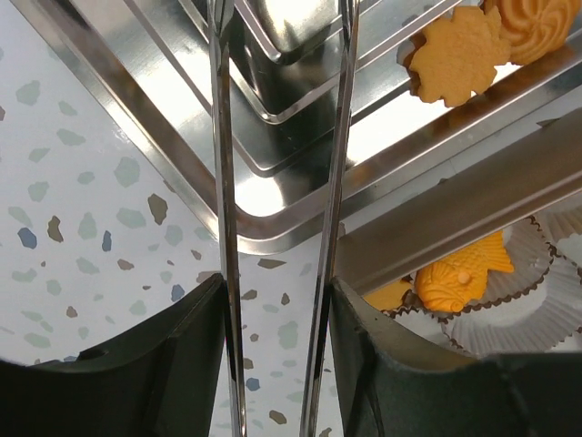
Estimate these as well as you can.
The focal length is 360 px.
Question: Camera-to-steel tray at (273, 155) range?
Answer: 202 millimetres

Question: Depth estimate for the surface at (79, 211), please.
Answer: 224 millimetres

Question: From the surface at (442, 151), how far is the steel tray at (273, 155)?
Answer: 92 millimetres

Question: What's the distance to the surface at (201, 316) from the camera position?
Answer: 101 millimetres

